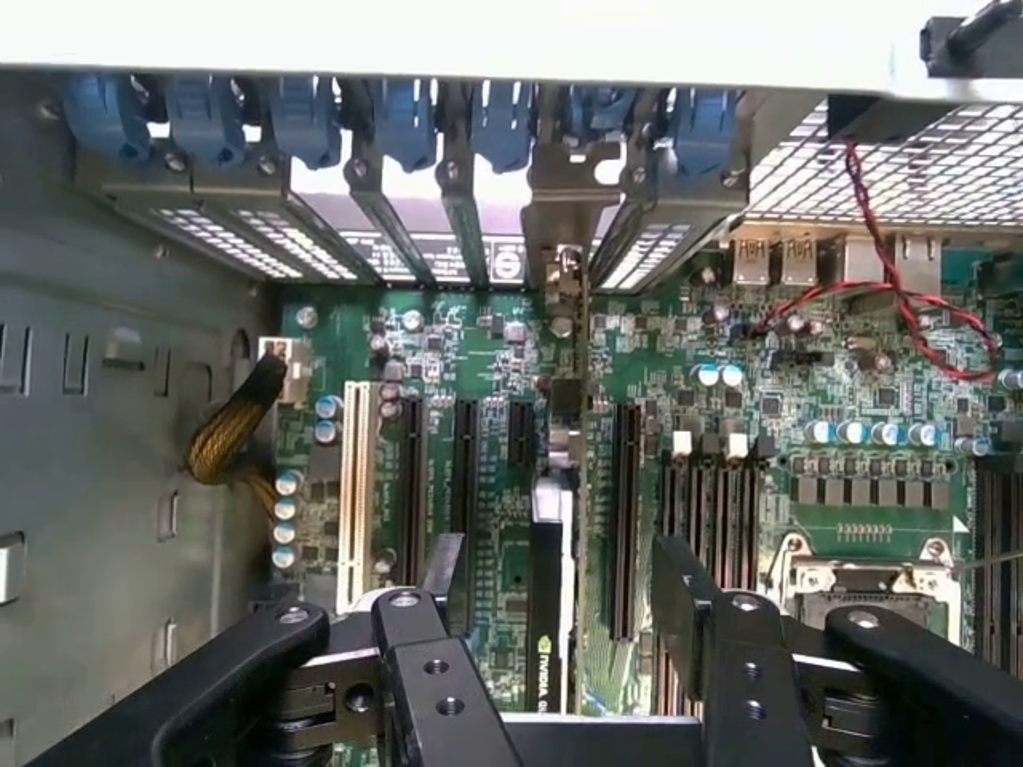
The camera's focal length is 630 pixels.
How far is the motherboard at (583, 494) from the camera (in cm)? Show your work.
Real size ≈ 27.2 cm
Opposite edges: (276, 512), (978, 472)
Apparent size = √((978 − 276)² + (512 − 472)²) = 703 px
Distance = focal length × real size ÷ apparent size = 630 × 27.2 ÷ 703 = 24.4 cm
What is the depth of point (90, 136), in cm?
12.7
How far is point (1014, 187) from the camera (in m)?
0.173
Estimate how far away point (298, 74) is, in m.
0.099
